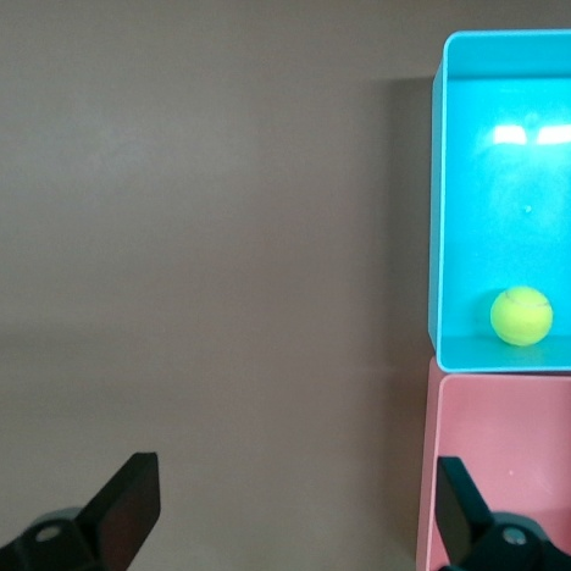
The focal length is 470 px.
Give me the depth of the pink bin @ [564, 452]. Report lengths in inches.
Its depth is about 23.5 in.
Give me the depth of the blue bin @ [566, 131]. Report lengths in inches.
Its depth is about 21.0 in.
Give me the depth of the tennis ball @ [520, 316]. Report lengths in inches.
Its depth is about 20.2 in.
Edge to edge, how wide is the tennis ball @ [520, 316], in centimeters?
6.4 cm wide.
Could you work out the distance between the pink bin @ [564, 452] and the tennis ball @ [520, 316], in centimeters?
~21.6 cm
